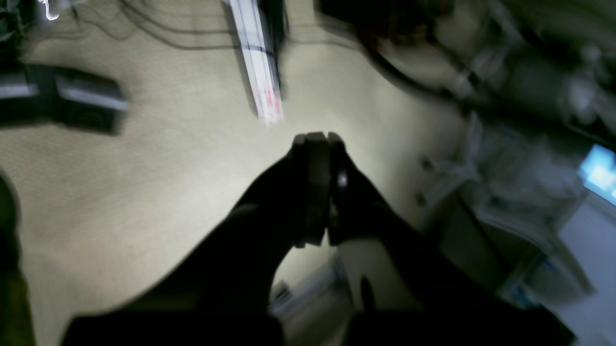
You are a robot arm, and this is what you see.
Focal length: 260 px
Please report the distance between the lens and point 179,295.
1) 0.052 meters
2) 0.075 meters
1
